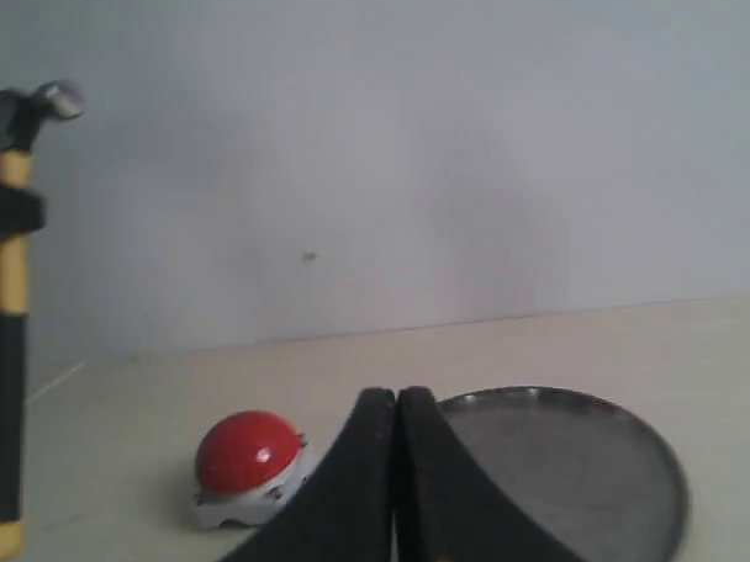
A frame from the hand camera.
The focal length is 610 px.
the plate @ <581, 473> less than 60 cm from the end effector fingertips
Yep
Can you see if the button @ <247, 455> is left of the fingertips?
Yep
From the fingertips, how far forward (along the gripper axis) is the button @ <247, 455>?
Approx. 30.7 cm
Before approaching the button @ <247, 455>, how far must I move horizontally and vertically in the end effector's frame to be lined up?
11.4 cm to the left; 24.2 cm down
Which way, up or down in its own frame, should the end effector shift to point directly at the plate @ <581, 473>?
Down
